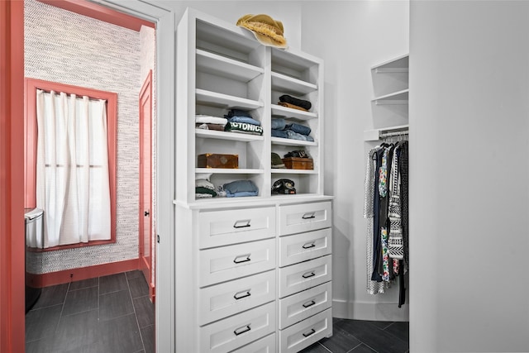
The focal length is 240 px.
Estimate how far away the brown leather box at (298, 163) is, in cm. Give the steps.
Opposite edges: (283, 163), (313, 163)
Physical size ~ 24.3 cm
Size in pixels = 313 - 283 = 30 px
Distance from the camera = focal length * physical size / size in pixels = 240 * 24.3 / 30 = 194.4 cm
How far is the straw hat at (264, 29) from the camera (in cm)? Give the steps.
Opposite edges: (238, 19), (287, 44)
Physical size ~ 36.7 cm
Size in pixels = sqrt((287 - 238)**2 + (44 - 19)**2) = 55 px
Distance from the camera = focal length * physical size / size in pixels = 240 * 36.7 / 55 = 160.1 cm
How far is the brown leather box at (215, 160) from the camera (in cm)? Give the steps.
Opposite edges: (196, 160), (238, 161)
Physical size ~ 28.0 cm
Size in pixels = sqrt((238 - 196)**2 + (161 - 160)**2) = 42 px
Distance from the camera = focal length * physical size / size in pixels = 240 * 28.0 / 42 = 160.0 cm
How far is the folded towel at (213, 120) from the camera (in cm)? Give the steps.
Opposite edges: (195, 118), (227, 121)
Physical size ~ 20.4 cm
Size in pixels = sqrt((227 - 195)**2 + (121 - 118)**2) = 32 px
Distance from the camera = focal length * physical size / size in pixels = 240 * 20.4 / 32 = 153.0 cm
